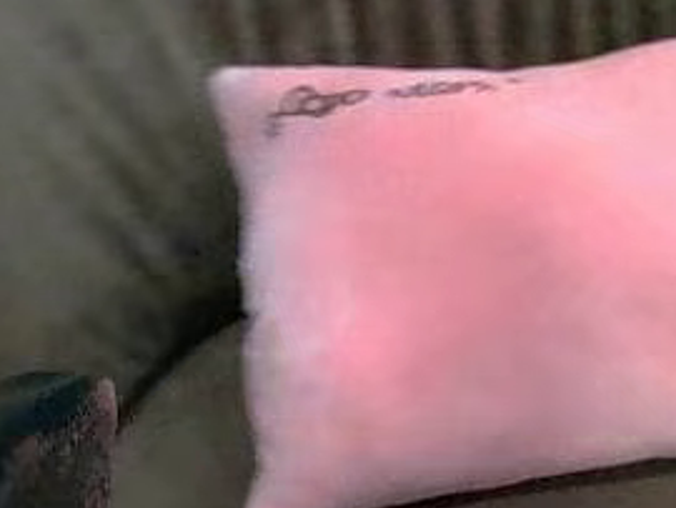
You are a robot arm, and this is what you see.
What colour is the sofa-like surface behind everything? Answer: Dark greyish green
Say whether the spot at pixel column 547, row 289 sits closer to the lens than the spot at pixel column 153, row 379 does. (yes/no) Answer: yes
I'm checking: the spot at pixel column 471, row 434 further than 30 centimeters from the camera? (yes/no) Answer: yes
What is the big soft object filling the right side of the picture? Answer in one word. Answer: Pillow
Compare the spot at pixel column 614, row 364 with the spot at pixel column 143, row 76: which one is closer to the camera? Answer: the spot at pixel column 614, row 364
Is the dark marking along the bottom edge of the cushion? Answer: No, the dark marking is near the top edge of the cushion.
Can you tell how far the pink rectangular pillow located at column 557, row 264 is from the camera, in cm? No need to be exact. Answer: 49 centimeters
